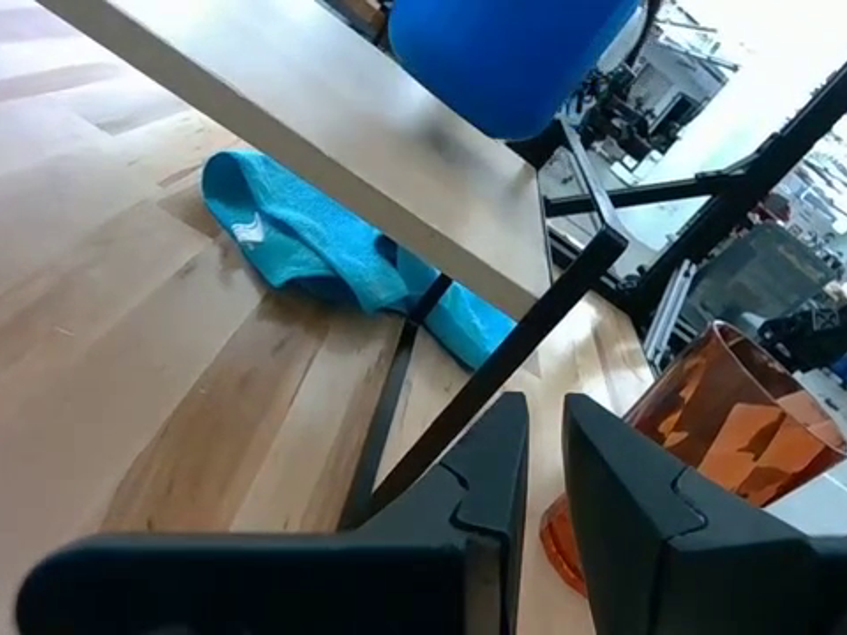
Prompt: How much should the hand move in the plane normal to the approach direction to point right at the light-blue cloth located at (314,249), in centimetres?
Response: Move the gripper 13.0 centimetres to the left and 2.5 centimetres down.

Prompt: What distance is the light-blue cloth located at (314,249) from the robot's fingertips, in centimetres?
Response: The gap is 29.4 centimetres.

